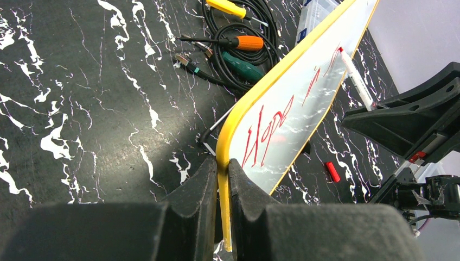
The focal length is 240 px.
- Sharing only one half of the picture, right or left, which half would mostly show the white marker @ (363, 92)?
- Right
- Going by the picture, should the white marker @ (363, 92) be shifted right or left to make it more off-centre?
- Right
